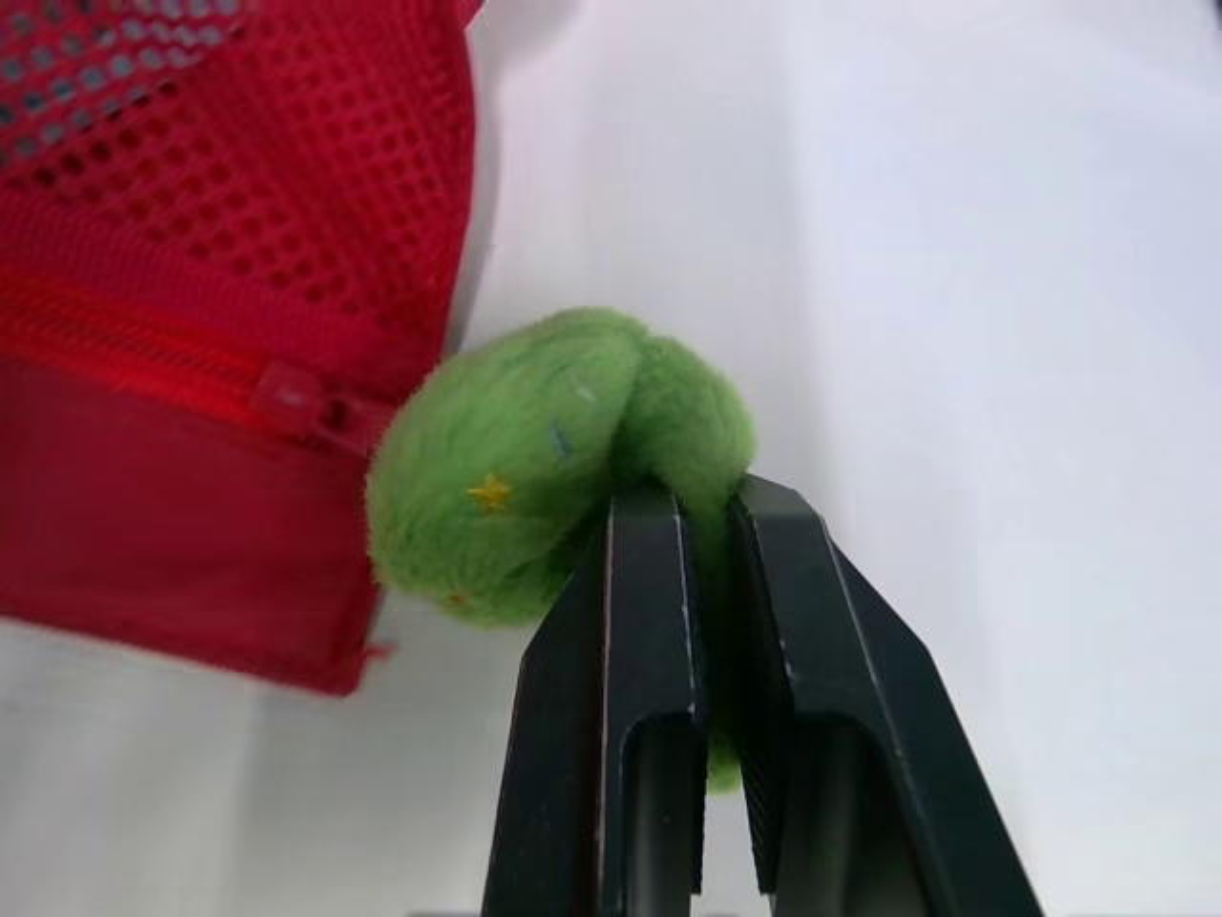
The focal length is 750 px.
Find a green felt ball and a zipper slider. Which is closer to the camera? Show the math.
Green felt ball: at (533, 459), depth ≈ 8.6 cm
Zipper slider: at (296, 404), depth ≈ 11.6 cm
Compare the depths: 8.6 < 11.6
Closer to the camera: green felt ball
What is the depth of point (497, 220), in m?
0.14
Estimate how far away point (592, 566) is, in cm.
7.1
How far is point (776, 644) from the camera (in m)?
0.06
